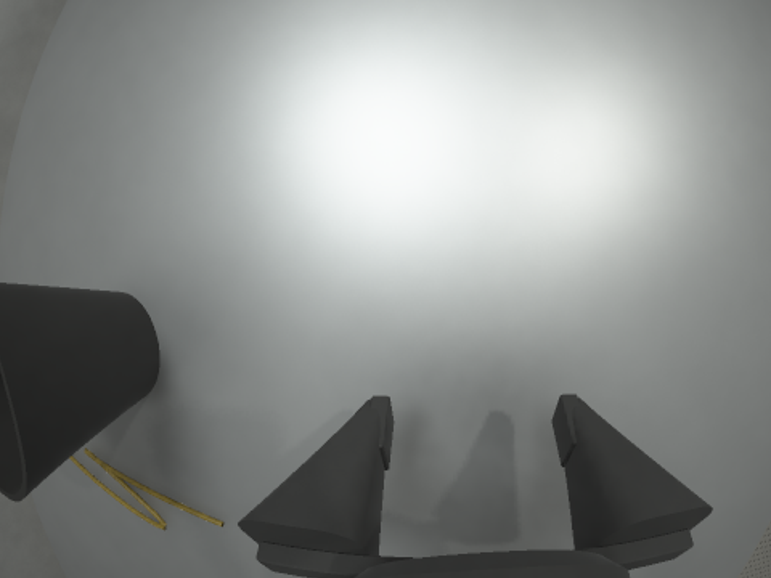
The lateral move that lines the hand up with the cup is 14.3 centimetres to the left.
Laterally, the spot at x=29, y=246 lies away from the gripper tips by 29.2 centimetres to the left.
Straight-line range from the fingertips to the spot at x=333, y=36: 17.2 centimetres.
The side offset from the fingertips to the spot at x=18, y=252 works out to 31.3 centimetres to the left.
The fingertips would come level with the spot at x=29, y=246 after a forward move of 6.5 centimetres.
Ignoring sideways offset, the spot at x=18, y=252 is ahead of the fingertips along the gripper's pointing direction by 6.4 centimetres.
